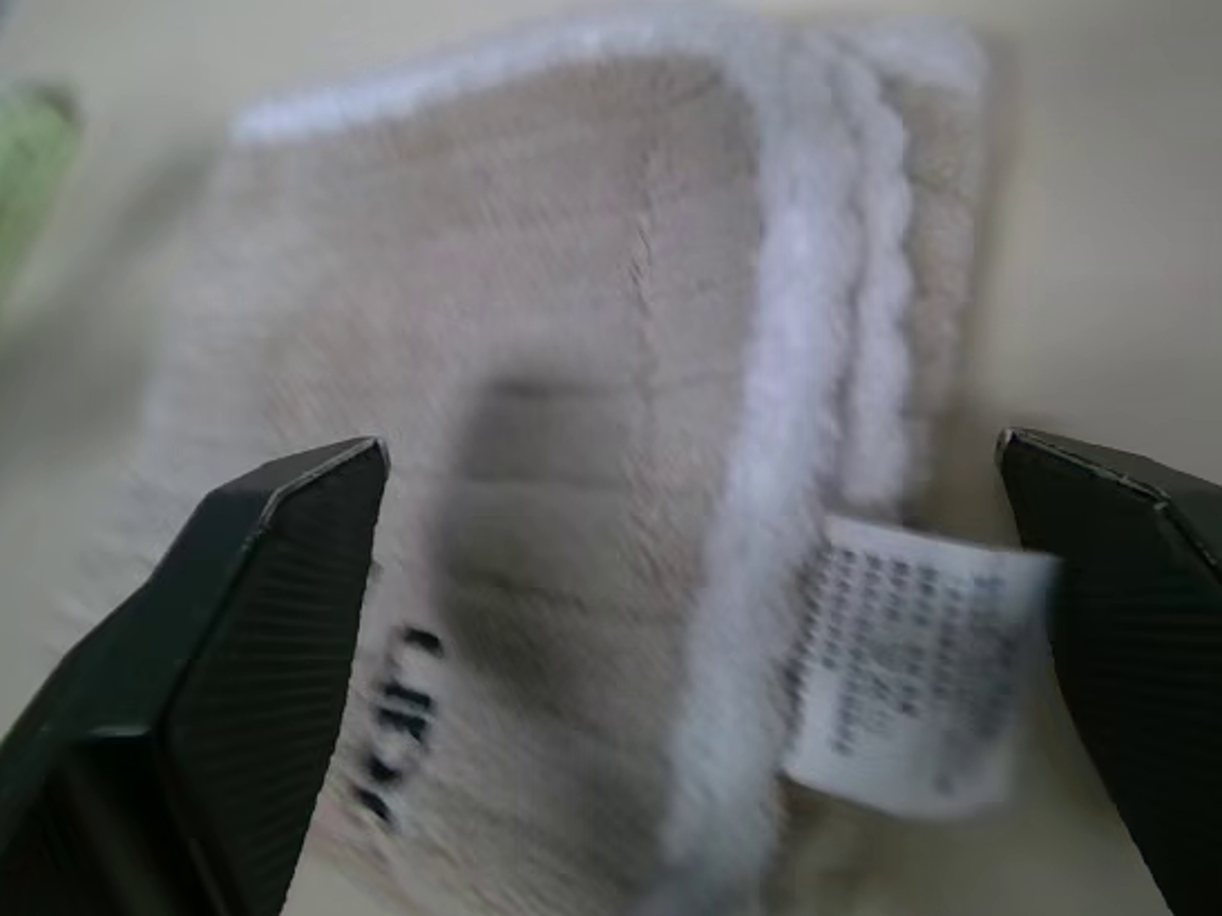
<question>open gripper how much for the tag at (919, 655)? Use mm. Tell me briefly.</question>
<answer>From the image, the width of the tag at (919, 655) is estimated at 21 mm.</answer>
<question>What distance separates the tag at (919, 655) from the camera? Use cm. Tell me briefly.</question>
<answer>From the lens, the tag at (919, 655) is about 8.7 cm away.</answer>
